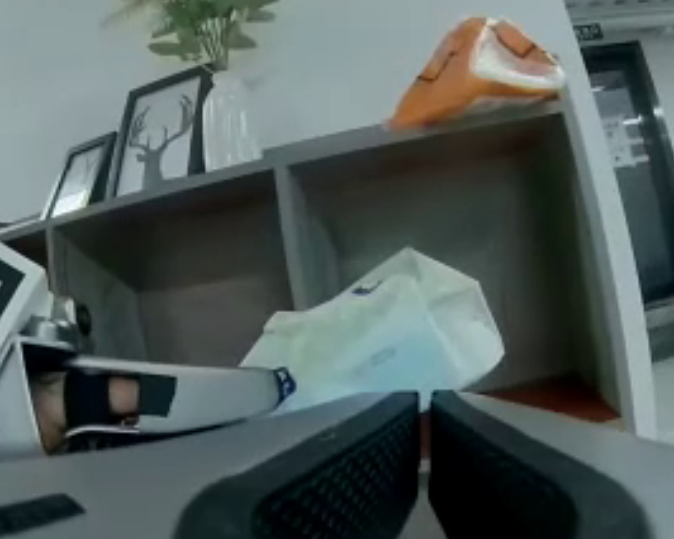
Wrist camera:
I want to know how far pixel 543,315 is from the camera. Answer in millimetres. 396 millimetres
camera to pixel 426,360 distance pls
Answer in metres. 0.179 metres
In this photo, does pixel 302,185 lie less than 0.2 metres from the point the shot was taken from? no
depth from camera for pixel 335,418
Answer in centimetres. 9.7 centimetres
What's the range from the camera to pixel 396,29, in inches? 16.7 inches
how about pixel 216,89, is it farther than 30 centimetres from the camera yes
